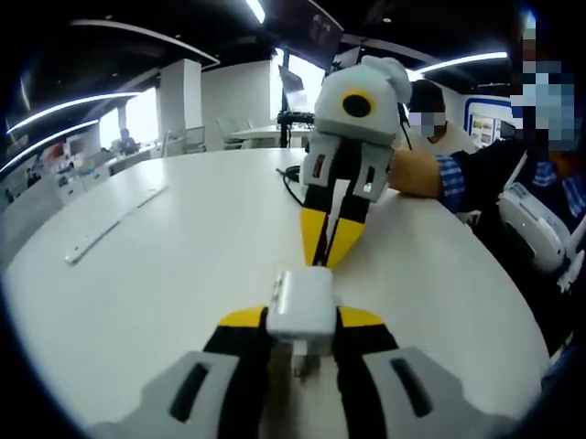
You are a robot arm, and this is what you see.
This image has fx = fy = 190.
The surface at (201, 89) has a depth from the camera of 3.91 metres.
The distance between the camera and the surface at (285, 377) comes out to 0.08 metres.
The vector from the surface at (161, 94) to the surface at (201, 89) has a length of 1.34 metres.
